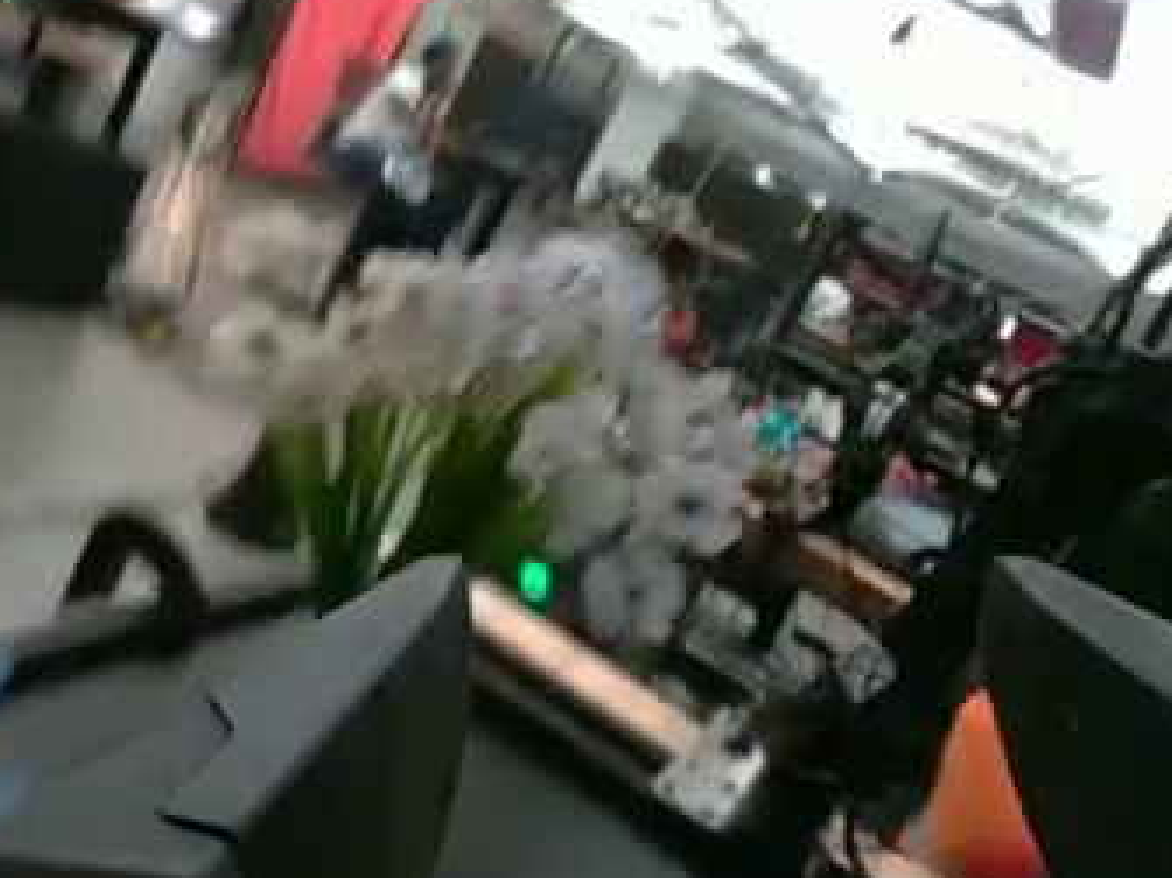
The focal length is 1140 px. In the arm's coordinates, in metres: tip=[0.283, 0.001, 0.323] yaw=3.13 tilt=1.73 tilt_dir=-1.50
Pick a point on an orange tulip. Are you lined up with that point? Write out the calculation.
Orange tulip: at (984, 841)
Spot straight below the gripper: below the image
Offset right in the image ≈ 0.105 m
Offset up in the image ≈ 0.133 m
Image right, in the arm's axes = (cos(yaw), sin(yaw)) = (cos(3.13), sin(3.13)) = (-1.000, 0.012)
Image up, in the arm's axes = (-sin(yaw), cos(yaw)) = (-0.012, -1.000)
Move = offset right · image right + offset up · image up = 0.105 · (-1.000, 0.012) + 0.133 · (-0.012, -1.000) = (-0.107, -0.132) m
New position = tip + move = (0.283, 0.001) + (-0.107, -0.132) = (0.176, -0.131) m
Length of the move = √((-0.107)² + (-0.132)²) = 0.170 m
Lined up (within 0.02 m)? 0.170 ≥ 0.02, so no
